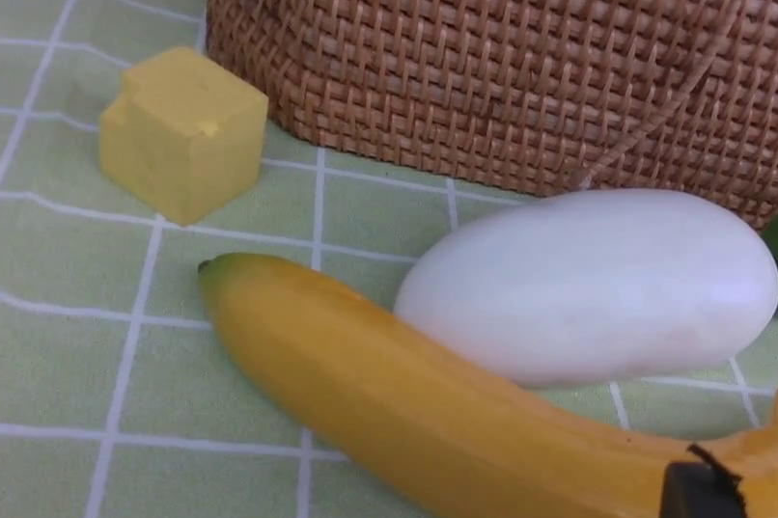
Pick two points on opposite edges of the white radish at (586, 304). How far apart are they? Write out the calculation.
Actual size ≈ 5.9 cm
Edge pixels: (574, 193), (596, 382)
Size in the image = sqrt((596 - 574)^2 + (382 - 193)^2) = 190 px
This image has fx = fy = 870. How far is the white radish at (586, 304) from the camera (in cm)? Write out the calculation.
Depth = focal length * actual size / size in the image = 870 * 5.9 / 190 = 27.0 cm
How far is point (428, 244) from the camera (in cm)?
30.9
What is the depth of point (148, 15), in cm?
35.5
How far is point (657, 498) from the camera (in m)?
0.210
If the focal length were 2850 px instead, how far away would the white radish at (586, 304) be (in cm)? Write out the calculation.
Depth = focal length * actual size / size in the image = 2850 * 5.9 / 190 = 88.5 cm
